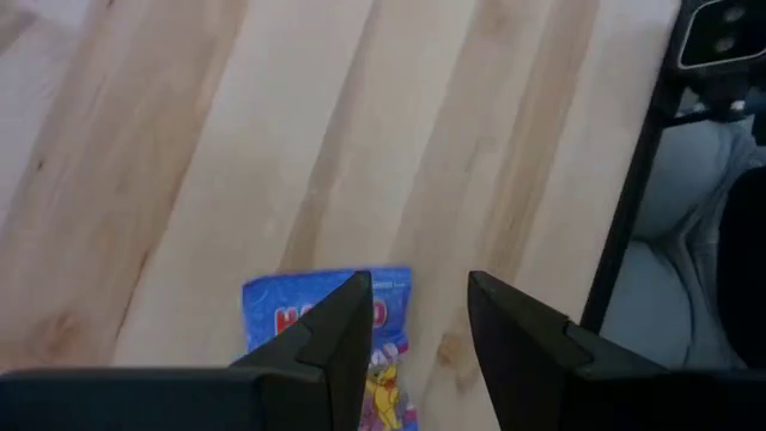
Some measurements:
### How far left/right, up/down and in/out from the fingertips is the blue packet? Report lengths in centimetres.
Left by 5.2 cm, then down by 2.7 cm, then forward by 4.0 cm.

